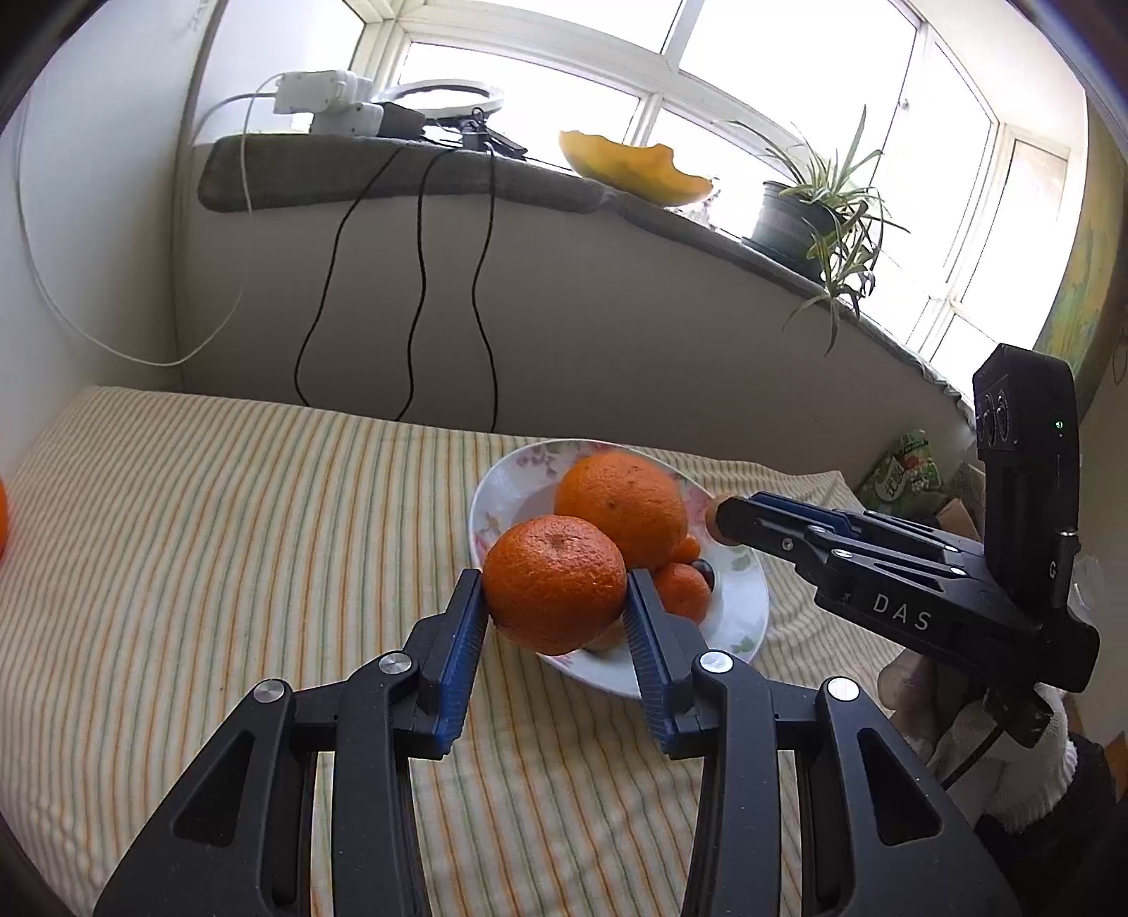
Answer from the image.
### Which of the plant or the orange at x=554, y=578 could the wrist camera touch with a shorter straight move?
The orange

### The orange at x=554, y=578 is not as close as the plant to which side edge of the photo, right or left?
Right

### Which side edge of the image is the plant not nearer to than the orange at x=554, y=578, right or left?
Left

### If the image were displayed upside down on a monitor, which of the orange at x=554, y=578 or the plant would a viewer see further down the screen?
The plant

